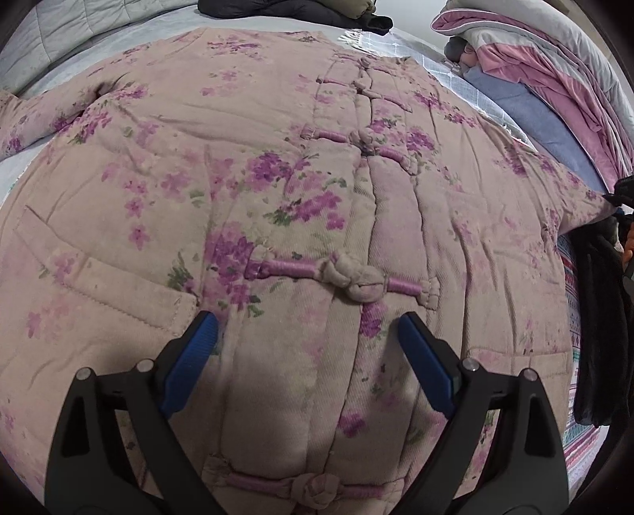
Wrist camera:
Of the point at (325,76) and the point at (271,285), the camera is farther from the point at (325,76).
The actual distance between the point at (226,105) and the point at (357,364) is close to 190 mm.
The point at (228,398) lies at roughly 81 mm from the camera.
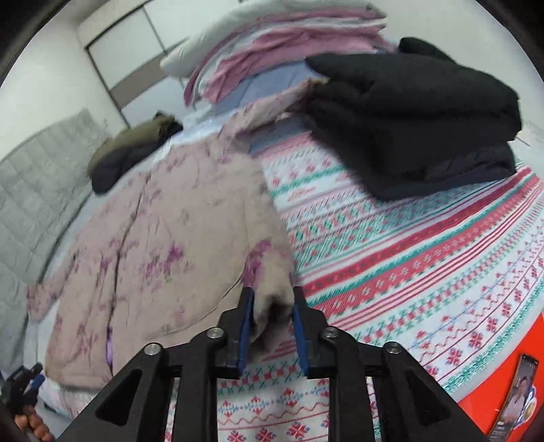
Of the point at (181,111) and the point at (302,251), the camera is farther from the point at (181,111).
The actual distance between the point at (444,163) and the point at (101,299) is close to 478 mm.
The point at (114,150) lies at roughly 718 mm from the camera.
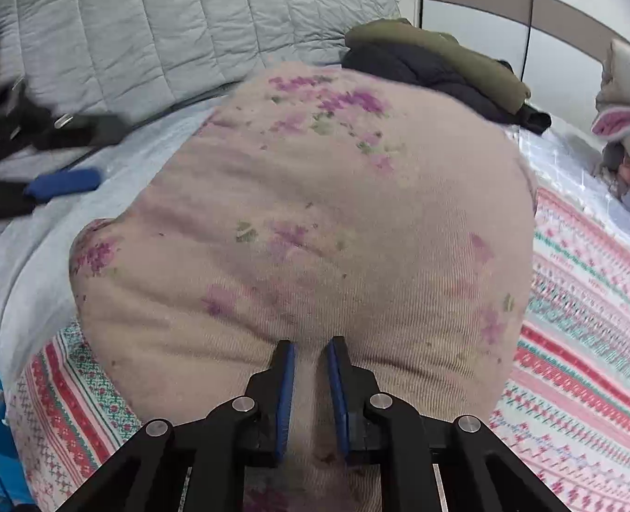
Of the point at (161,137) and the point at (377,316), the camera is farther from the point at (161,137).
The actual distance between the point at (134,163) and the point at (161,137) is close to 88 mm.
The point at (214,306) lies at roughly 104 mm from the camera.
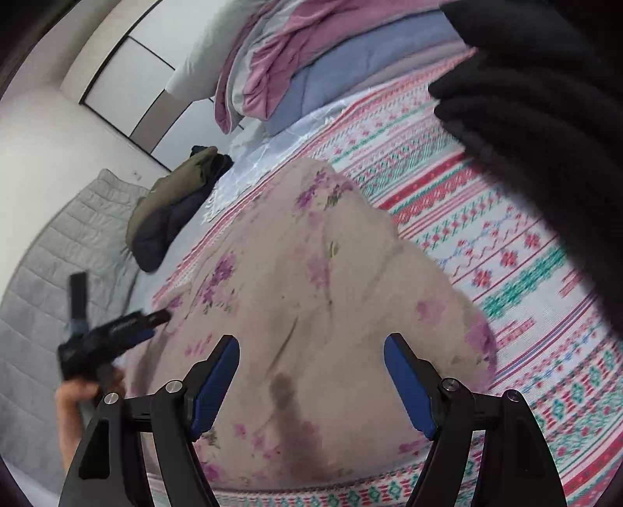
Of the point at (223,103) and the point at (130,247), the camera is farther from the point at (130,247).
The actual distance between the point at (291,131) and the point at (130,247) is close to 824 mm.
The point at (179,102) lies at roughly 1328 mm from the camera.
